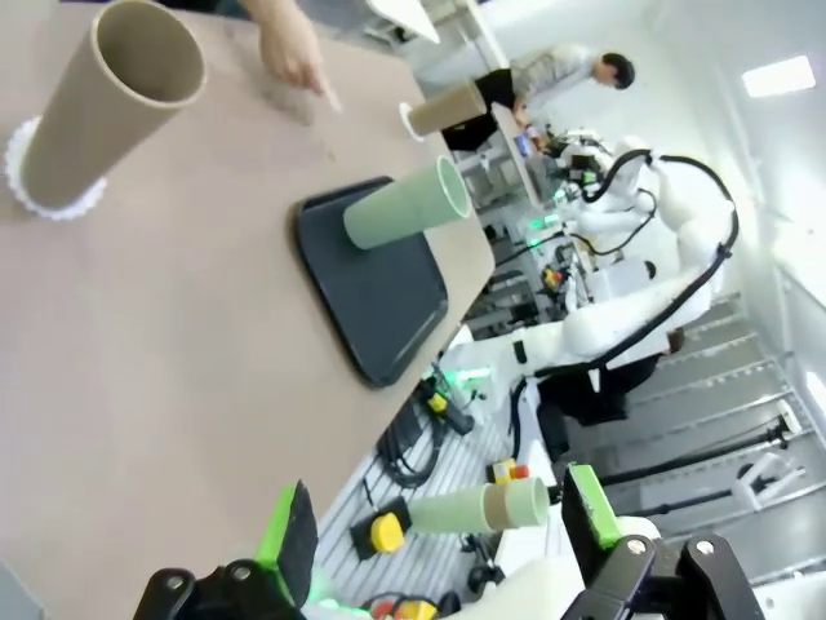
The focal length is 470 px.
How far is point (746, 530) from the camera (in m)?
2.410
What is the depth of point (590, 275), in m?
2.560
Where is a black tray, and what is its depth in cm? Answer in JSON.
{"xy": [382, 293], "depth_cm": 67.7}
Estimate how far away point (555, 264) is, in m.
2.556
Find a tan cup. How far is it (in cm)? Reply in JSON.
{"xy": [136, 70], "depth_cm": 25.8}
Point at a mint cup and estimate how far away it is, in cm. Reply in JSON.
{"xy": [429, 199], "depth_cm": 56.6}
